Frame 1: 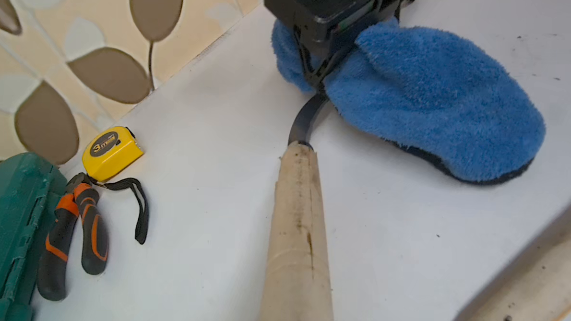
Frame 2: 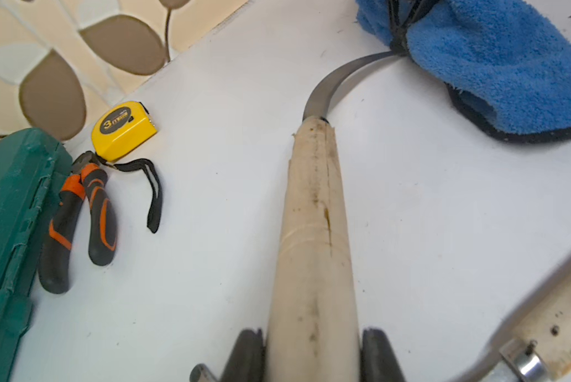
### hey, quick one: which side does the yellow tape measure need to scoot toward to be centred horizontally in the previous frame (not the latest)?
Right.

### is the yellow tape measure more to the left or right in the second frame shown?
Left.

